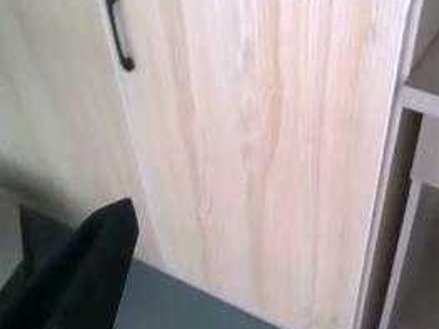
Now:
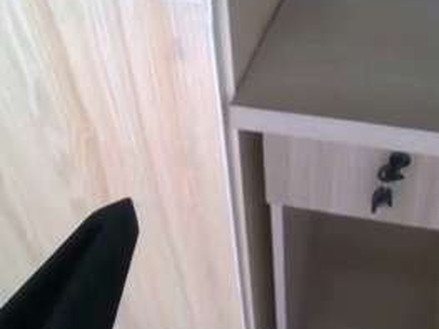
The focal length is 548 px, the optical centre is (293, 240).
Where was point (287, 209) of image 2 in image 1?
[426, 187]
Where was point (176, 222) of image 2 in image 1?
[326, 181]
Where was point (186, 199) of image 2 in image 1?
[341, 161]
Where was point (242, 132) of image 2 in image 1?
[406, 110]
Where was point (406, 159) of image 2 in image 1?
out of view
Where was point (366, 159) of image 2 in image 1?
out of view
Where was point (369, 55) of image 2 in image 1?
out of view
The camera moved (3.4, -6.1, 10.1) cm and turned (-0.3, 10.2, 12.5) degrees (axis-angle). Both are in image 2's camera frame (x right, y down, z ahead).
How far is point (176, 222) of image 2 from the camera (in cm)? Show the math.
In image 1: (326, 181)
Lens distortion: small
Corrected for the turn = (326, 181) rotated by (0.3, -10.2, -12.5) degrees = (215, 183)
Shift in x = 215 - 176 = 39 px
Pixels from centre = 215 - 293 = -78 px
Depth = (focal length * move right - pixels from centre * move ahead) / shift = (548 * 3.4 - (-78) * 10.1) / 39 = (1863.2 - (-787.8)) / 39 = 2651 / 39 = 68.0 cm
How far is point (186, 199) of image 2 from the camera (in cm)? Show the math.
In image 1: (341, 161)
Lens distortion: small
Corrected for the turn = (341, 161) rotated by (0.3, -10.2, -12.5) degrees = (225, 160)
Shift in x = 225 - 186 = 39 px
Pixels from centre = 225 - 293 = -68 px
Depth = (focal length * move right - pixels from centre * move ahead) / shift = (548 * 3.4 - (-68) * 10.1) / 39 = (1863.2 - (-686.8)) / 39 = 2550 / 39 = 65.4 cm
